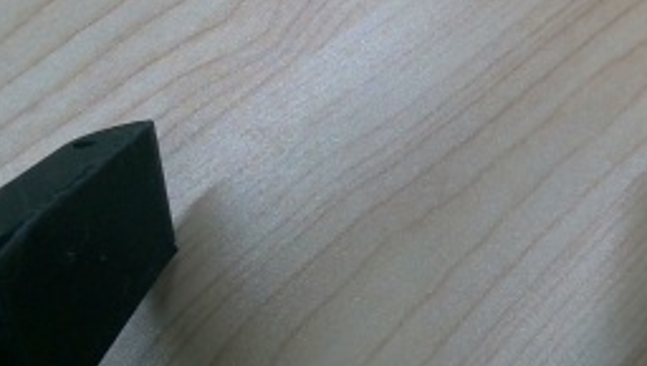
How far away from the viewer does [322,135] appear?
4.09 inches

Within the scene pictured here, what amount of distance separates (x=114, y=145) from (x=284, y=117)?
0.04 meters

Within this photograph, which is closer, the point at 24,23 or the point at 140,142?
the point at 140,142

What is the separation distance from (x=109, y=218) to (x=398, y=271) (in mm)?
46

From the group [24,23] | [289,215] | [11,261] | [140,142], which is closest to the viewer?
[11,261]

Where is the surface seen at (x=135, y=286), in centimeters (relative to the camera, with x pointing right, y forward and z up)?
(-2.4, 7.5, -1.3)

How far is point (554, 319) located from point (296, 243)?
0.04 m

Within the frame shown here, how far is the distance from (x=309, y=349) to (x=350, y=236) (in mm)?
20

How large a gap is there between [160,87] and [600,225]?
86 millimetres

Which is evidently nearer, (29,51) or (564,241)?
(564,241)

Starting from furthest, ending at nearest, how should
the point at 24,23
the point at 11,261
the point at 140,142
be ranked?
the point at 24,23 → the point at 140,142 → the point at 11,261

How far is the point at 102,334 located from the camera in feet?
0.23

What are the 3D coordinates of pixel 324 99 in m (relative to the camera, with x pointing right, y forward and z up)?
(0.001, 0.106, 0.016)

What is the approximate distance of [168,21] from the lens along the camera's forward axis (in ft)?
0.38

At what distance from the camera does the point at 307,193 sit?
0.10 metres

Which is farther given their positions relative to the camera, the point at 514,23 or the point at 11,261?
the point at 514,23

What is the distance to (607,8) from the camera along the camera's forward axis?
0.11 meters

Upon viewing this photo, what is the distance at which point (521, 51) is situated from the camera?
0.10m

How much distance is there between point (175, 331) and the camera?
9.5 cm

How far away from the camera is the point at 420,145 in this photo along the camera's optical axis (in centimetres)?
10.1

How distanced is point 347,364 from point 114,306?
3.7 centimetres

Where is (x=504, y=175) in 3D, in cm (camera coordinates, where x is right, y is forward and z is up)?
(3.3, 9.7, 0.1)

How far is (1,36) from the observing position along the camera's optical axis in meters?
0.12
